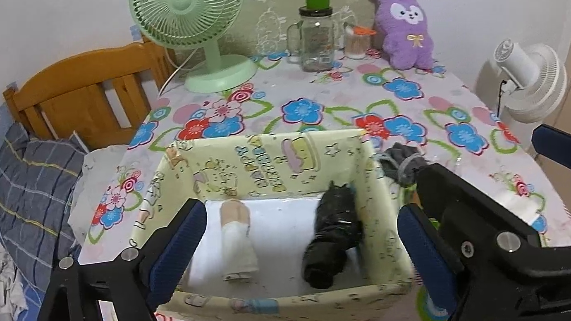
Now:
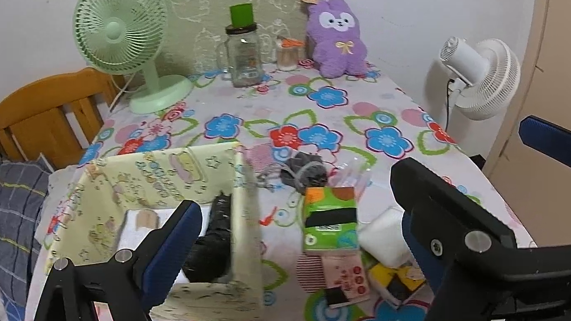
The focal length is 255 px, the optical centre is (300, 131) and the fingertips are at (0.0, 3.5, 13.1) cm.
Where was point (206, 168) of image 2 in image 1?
[323, 156]
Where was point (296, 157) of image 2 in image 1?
[395, 148]
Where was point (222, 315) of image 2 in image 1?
[354, 317]
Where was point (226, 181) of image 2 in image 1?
[340, 171]
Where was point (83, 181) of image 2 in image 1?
[163, 169]
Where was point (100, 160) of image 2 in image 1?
[183, 144]
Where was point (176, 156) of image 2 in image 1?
[290, 141]
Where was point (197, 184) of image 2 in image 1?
[306, 173]
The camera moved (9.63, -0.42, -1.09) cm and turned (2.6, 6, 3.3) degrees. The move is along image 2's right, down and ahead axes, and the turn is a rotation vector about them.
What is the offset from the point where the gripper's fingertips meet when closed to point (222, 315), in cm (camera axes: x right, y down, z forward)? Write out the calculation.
Same point in image 1: (354, 317)
Lens distortion: too large to triangulate
Depth by eye ~ 15.8 cm
Right of the camera ~ -6.3 cm
Down from the camera ~ 14.7 cm
From the fingertips = (right, down, depth) - fingertips = (-6.3, 14.7, 15.8) - (0.0, 3.5, 13.1) = (-6.3, 11.2, 2.7) cm
Between the fingers? no
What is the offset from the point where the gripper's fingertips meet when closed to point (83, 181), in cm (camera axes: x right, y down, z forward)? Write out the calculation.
Same point in image 1: (163, 169)
Lens distortion: too large to triangulate
Depth by eye ~ 20.2 cm
Right of the camera ~ -24.0 cm
Down from the camera ~ 5.6 cm
From the fingertips = (right, down, depth) - fingertips = (-24.0, 5.6, 20.2) - (0.0, 3.5, 13.1) = (-24.0, 2.1, 7.1) cm
Between the fingers? no
